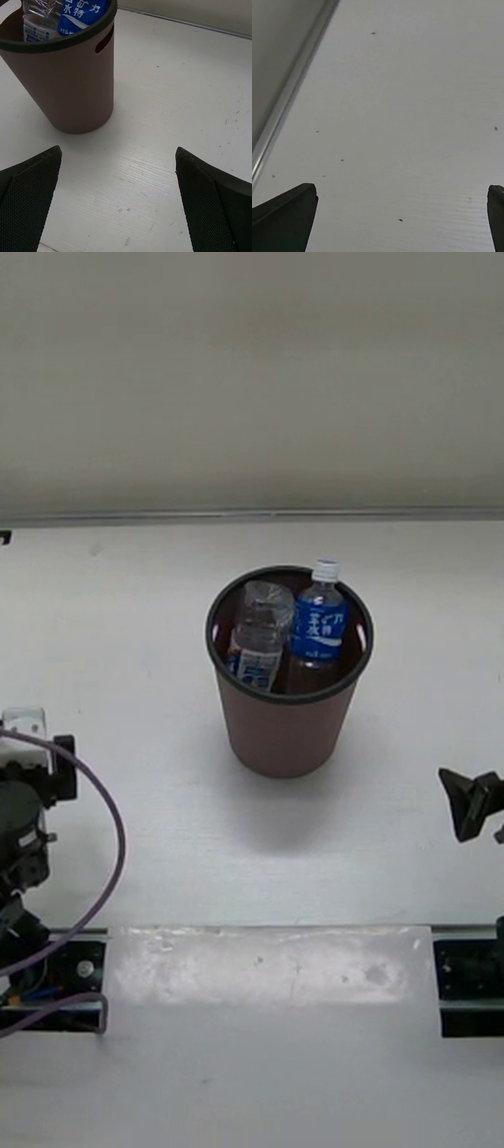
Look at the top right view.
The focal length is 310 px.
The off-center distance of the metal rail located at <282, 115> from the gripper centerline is 17.3cm to the left.
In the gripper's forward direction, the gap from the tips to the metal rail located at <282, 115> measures 23.0cm.
